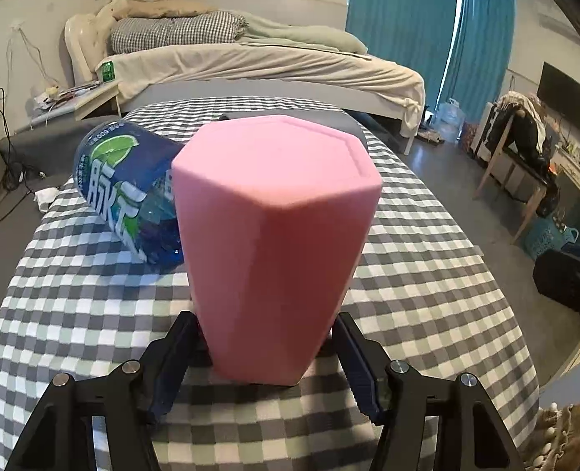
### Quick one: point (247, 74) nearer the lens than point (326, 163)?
nope

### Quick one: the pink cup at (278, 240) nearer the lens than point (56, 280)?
yep

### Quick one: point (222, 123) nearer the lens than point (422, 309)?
yep

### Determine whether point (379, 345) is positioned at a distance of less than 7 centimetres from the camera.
nope

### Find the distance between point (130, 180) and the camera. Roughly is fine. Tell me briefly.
Close to 10 centimetres.

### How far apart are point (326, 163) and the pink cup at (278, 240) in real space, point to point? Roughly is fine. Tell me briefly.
Around 2 centimetres.

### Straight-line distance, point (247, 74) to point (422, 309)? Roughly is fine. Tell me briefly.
Estimated: 138 centimetres.

